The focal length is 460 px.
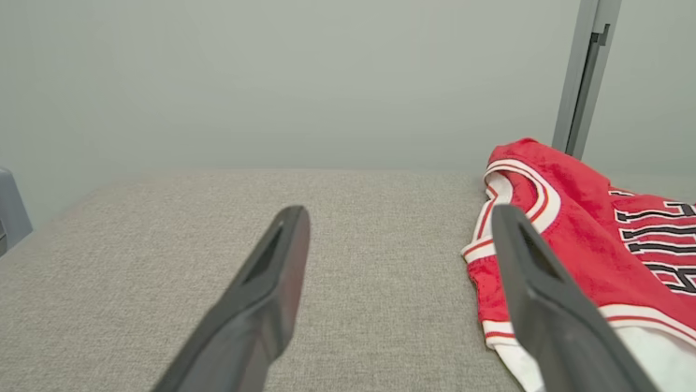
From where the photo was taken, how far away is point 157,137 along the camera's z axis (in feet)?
2.62

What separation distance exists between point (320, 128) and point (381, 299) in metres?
0.51

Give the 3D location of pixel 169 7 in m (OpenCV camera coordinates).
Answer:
(-0.262, -0.276, 0.695)

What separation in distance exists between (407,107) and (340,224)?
40.9 cm

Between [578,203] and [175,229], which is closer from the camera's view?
[578,203]

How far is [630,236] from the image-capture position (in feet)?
1.07

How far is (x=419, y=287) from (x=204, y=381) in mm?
259

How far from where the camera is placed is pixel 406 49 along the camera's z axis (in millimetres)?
708

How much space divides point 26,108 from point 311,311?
718 mm

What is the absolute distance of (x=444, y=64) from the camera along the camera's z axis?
2.350 feet

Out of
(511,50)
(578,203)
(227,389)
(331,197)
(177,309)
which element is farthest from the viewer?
(511,50)

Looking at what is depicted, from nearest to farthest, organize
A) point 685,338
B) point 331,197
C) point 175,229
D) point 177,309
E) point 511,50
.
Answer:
point 685,338 < point 177,309 < point 175,229 < point 331,197 < point 511,50

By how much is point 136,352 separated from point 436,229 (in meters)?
0.22

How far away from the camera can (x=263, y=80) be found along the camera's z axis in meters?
0.74

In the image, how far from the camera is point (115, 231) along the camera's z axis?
1.361 ft

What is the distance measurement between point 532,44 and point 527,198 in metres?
0.45

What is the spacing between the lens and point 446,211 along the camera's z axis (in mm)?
414

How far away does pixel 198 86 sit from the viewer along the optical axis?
29.70 inches

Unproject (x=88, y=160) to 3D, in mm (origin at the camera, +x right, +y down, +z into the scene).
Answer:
(-431, -60, 827)

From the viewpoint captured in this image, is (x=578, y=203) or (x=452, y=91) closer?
(x=578, y=203)

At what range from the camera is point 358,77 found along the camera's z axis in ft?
2.41

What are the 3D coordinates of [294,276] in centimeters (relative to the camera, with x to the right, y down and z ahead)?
(-1.0, 1.6, 9.4)

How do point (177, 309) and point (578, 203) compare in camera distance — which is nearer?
point (177, 309)
